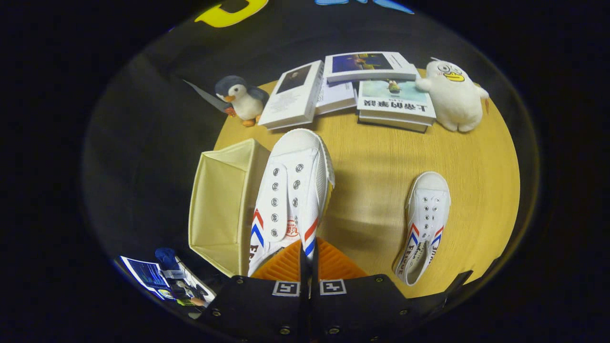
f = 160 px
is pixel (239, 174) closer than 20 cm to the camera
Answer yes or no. No
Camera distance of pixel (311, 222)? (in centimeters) About 12.1 cm
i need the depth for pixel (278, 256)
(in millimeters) About 103 mm
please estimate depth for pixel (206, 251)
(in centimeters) About 26.5 cm
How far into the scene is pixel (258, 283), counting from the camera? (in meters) About 0.063 m
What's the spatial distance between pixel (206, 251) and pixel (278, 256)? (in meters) About 0.301 m
